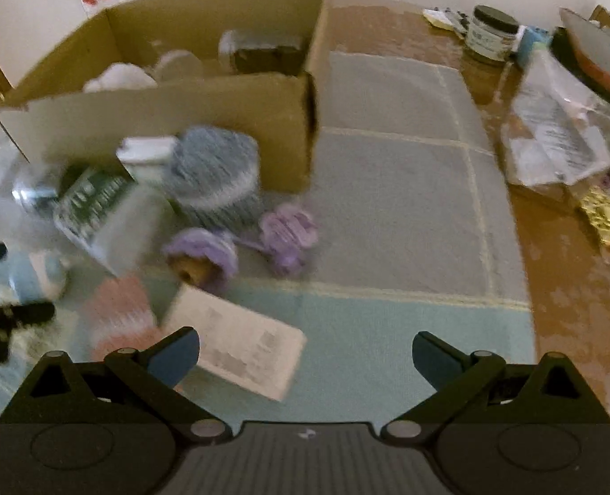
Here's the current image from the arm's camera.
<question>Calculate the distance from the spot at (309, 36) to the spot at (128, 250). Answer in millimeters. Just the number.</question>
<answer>295</answer>
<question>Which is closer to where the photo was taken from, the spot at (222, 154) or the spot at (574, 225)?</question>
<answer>spot at (222, 154)</answer>
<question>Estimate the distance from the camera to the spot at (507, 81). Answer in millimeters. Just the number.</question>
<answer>361</answer>
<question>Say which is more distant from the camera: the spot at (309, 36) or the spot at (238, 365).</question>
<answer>spot at (309, 36)</answer>
